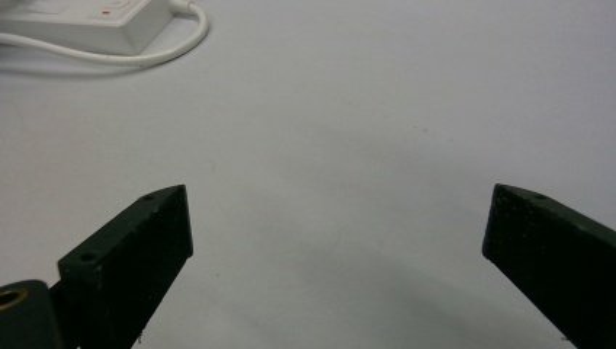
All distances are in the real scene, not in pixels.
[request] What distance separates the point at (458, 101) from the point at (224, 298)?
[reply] 16.4 cm
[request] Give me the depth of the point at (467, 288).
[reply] 12.1 cm
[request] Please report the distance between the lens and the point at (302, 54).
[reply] 22.6 cm
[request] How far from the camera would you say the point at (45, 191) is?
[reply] 16.7 cm
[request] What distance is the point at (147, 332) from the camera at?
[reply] 12.0 cm
